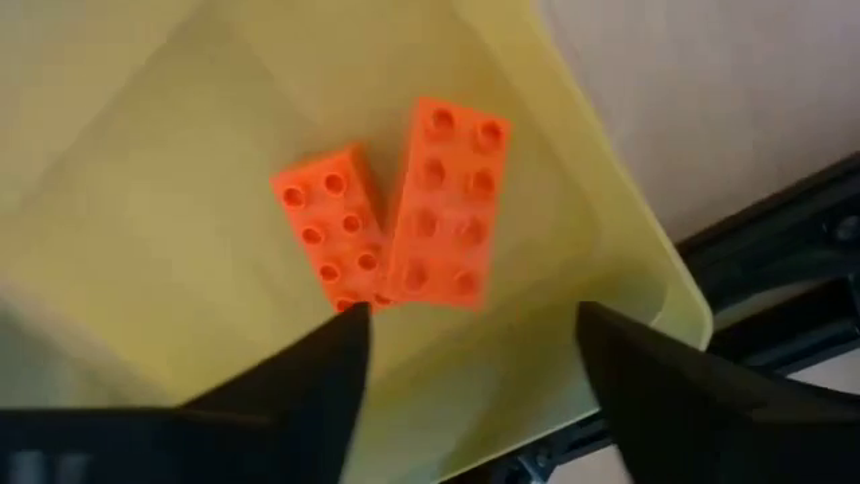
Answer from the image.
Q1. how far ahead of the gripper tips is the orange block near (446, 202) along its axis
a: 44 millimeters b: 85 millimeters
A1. a

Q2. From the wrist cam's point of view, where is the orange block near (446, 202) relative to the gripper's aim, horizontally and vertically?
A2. 6 millimeters left; 18 millimeters up

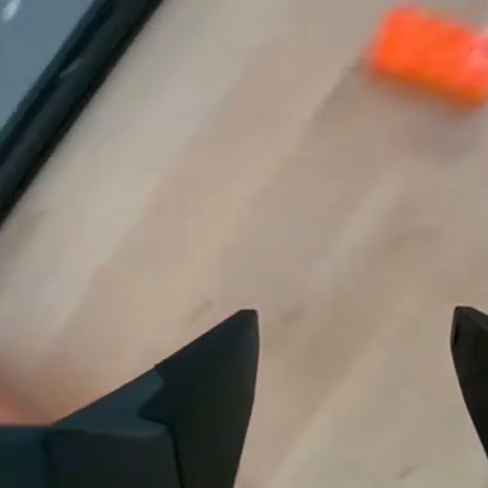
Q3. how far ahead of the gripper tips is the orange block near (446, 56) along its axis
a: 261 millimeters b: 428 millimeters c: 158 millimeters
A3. c

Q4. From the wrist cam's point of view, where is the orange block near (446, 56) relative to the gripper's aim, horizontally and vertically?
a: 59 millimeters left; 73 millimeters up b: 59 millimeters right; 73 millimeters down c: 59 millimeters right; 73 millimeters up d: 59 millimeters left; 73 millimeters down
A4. c

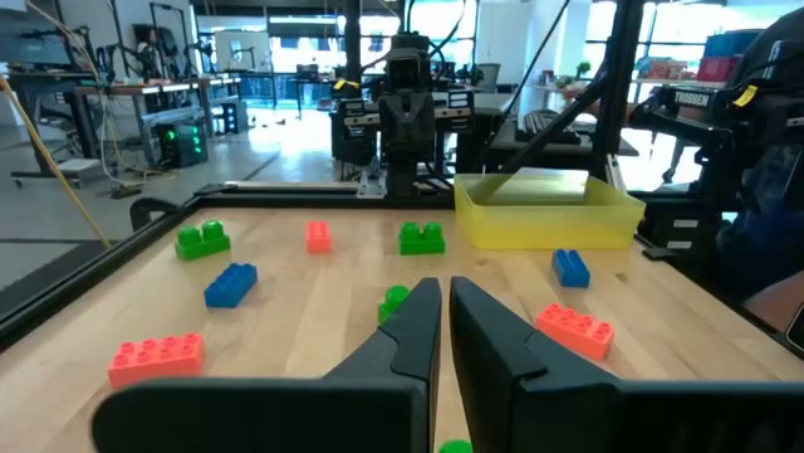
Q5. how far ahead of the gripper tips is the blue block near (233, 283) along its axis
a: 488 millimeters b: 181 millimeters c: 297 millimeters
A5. c

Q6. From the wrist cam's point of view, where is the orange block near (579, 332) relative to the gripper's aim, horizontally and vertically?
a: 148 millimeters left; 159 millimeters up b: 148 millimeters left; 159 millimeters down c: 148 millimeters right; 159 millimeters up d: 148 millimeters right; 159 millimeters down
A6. d

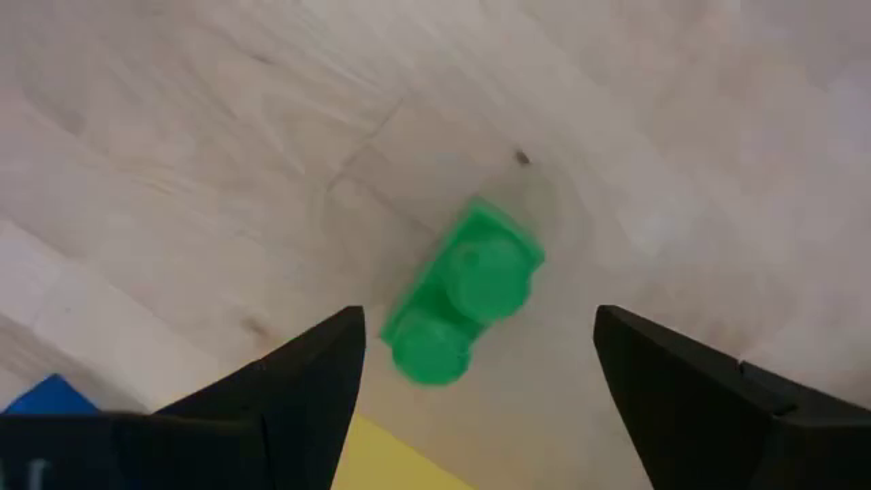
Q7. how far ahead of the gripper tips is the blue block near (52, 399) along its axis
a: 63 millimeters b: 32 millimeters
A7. a

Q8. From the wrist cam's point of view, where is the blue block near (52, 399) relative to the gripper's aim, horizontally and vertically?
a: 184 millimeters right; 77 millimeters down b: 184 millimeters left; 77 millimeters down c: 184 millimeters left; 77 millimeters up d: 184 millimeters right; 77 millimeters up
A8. b

